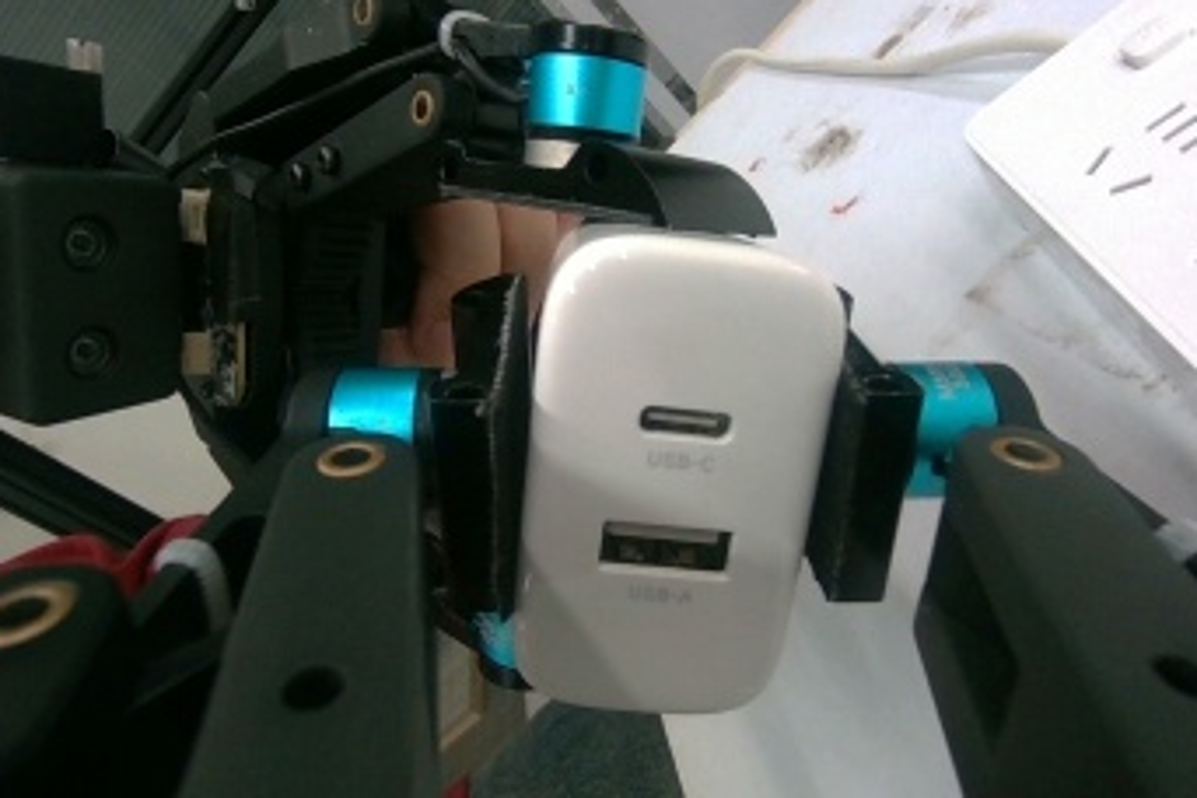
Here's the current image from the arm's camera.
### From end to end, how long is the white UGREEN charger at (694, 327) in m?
0.059 m

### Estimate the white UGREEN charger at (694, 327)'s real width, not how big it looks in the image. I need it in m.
0.034 m

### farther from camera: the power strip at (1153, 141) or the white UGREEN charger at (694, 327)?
the power strip

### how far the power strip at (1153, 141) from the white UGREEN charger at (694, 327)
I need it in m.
0.145 m

